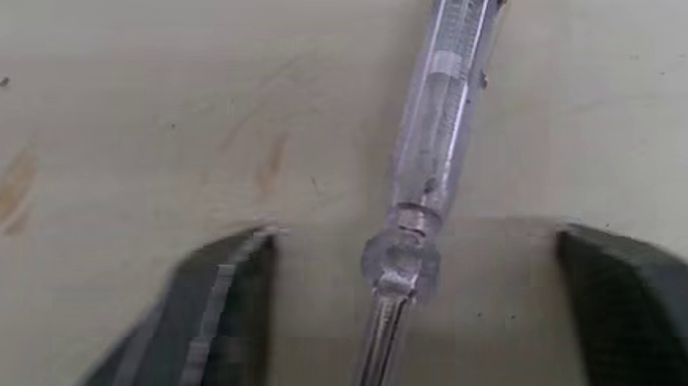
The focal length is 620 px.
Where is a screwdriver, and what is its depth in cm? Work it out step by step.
Position in the image: (402, 257)
Edge pixels: (361, 263), (436, 281)
Span in pixels = √((436 − 361)² + (281 − 263)²) = 77 px
Actual span ≈ 1.2 cm
Distance = focal length × actual span / span in pixels = 620 × 1.2 / 77 = 9.7 cm
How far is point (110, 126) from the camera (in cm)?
11.6
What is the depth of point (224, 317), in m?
0.075
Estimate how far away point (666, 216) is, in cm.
10.4
